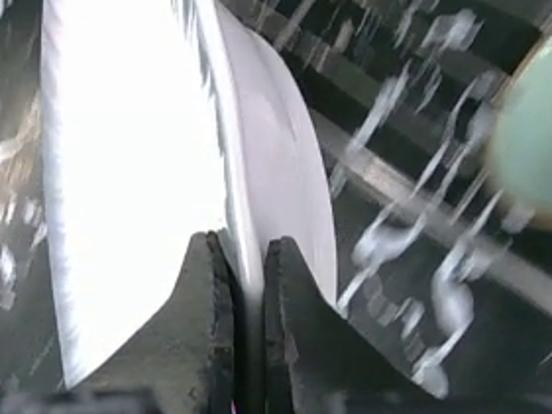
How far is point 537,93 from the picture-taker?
0.323 meters

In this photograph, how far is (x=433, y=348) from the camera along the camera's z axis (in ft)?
1.213

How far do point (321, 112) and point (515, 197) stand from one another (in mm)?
101

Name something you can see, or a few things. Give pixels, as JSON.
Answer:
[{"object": "plain white plate", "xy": [124, 63]}]

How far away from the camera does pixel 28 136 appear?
367mm

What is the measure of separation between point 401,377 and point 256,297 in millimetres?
38

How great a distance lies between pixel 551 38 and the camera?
0.322 meters

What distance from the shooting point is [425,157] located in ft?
1.209

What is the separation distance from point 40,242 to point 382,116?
0.572 ft

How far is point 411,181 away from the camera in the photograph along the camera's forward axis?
369mm

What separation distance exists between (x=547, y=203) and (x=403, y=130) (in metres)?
0.087

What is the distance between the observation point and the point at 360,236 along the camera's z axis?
14.53 inches

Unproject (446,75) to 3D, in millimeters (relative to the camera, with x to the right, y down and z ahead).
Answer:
(82, -64, 368)

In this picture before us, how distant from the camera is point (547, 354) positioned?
37.0 centimetres

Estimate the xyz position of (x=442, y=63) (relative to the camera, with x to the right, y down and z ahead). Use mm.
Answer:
(80, -69, 368)
